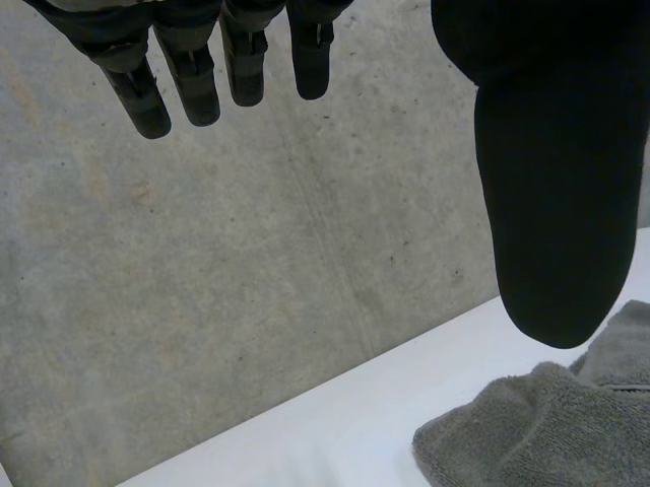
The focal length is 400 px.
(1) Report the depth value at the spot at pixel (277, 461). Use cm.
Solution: 54.4 centimeters
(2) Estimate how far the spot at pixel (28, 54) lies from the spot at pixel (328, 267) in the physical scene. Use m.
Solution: 0.551 meters
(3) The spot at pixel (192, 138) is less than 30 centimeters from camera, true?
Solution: no
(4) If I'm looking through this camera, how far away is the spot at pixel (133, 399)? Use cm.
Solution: 62.0 centimeters
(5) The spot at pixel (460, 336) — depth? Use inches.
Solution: 27.0 inches
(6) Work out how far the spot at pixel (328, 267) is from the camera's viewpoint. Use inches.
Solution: 27.3 inches
